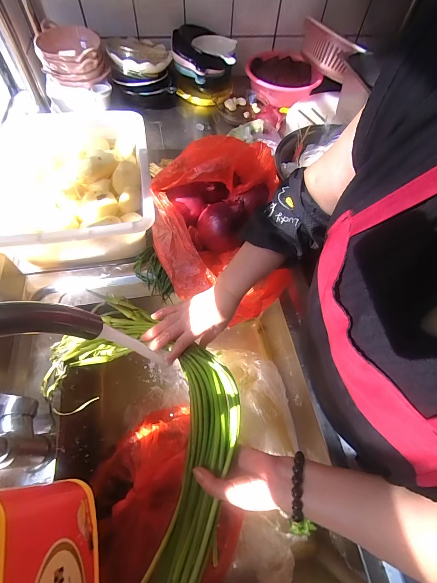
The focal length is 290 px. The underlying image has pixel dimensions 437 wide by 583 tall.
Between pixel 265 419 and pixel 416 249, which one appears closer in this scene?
pixel 416 249

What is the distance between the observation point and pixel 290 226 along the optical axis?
39.5cm

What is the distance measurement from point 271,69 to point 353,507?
103.8cm

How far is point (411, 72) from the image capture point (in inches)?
7.94

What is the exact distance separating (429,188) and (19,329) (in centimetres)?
29.2

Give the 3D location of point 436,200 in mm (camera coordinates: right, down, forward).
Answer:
(142, -59, 186)

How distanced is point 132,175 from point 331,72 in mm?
633

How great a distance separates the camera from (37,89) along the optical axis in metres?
0.72

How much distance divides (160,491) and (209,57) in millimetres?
997

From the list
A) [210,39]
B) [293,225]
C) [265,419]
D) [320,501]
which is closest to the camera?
[320,501]

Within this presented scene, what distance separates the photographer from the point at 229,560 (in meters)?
0.45

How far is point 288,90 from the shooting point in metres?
0.82

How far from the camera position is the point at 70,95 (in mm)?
762

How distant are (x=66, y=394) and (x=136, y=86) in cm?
81.2

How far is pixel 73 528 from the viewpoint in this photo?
304 millimetres

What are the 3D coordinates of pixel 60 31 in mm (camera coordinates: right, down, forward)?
(-397, -653, 719)

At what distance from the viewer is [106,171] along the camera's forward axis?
1.980 ft

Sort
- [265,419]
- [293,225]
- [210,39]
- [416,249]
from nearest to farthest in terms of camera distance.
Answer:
[416,249] → [293,225] → [265,419] → [210,39]

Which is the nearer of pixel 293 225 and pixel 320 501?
pixel 320 501

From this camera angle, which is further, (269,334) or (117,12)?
(117,12)

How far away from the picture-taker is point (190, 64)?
776 mm

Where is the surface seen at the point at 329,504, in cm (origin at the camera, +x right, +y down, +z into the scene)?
(12.3, 23.4, 31.5)

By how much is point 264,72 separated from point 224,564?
1.14m
